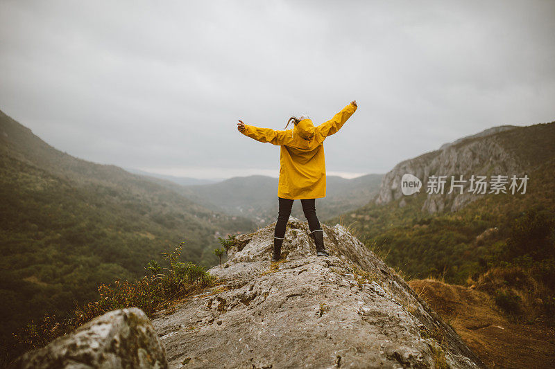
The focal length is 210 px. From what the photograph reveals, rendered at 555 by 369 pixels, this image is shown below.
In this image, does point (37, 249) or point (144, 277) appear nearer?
point (144, 277)

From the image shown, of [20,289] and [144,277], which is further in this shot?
[20,289]

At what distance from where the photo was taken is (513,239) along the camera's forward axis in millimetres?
11367

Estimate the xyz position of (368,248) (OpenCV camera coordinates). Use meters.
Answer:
(2.95, 2.08, 6.94)

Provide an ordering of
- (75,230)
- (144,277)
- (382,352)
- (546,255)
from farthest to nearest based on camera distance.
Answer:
(75,230)
(546,255)
(144,277)
(382,352)

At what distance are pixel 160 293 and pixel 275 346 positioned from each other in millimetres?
3086

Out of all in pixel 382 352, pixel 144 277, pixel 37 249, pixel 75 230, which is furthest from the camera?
pixel 75 230

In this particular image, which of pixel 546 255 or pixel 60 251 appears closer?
pixel 546 255

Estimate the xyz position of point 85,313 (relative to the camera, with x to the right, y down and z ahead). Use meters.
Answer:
(-3.61, 2.44, 4.00)

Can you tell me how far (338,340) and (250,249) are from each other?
11.6ft

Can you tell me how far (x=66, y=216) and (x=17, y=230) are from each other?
12.6m

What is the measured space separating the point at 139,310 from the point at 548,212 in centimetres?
3031

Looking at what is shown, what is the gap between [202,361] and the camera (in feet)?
7.97

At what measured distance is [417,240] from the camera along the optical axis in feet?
104

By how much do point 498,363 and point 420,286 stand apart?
3.37 m

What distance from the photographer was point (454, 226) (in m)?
33.4

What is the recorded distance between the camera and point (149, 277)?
4.54 m

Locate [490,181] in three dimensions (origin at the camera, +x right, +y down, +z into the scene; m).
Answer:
(44.23, -0.72, 44.12)

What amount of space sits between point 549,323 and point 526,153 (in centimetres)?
5863

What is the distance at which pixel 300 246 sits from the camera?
484 centimetres

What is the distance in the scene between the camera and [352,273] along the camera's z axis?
3719 mm

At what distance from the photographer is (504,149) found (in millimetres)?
49375

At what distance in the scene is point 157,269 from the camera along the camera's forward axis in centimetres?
435
